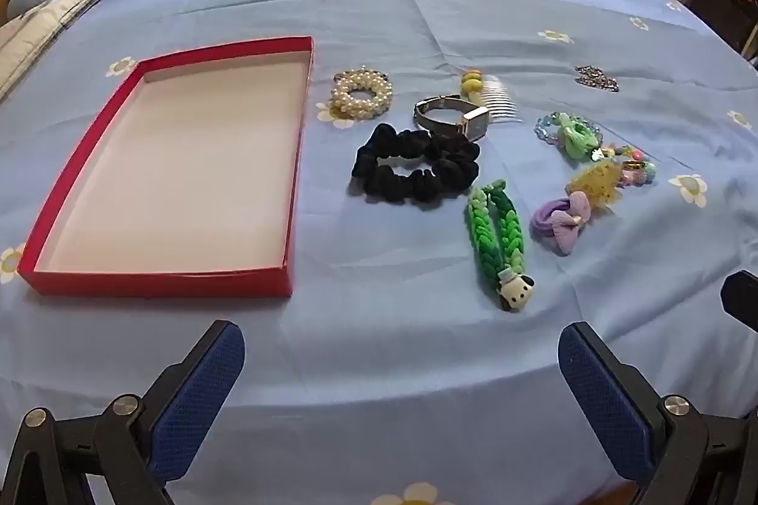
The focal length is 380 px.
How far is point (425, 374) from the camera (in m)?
0.181
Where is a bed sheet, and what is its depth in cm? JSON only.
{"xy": [393, 412], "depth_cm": 16.9}
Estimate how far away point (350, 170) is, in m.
0.276
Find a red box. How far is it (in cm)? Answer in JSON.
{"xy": [192, 213], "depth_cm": 23.9}
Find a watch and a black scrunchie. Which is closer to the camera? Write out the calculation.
Watch: pixel (474, 119), depth ≈ 29.8 cm
Black scrunchie: pixel (451, 155), depth ≈ 27.1 cm
Depths: 27.1 < 29.8
Closer to the camera: black scrunchie
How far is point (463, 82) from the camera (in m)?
0.359
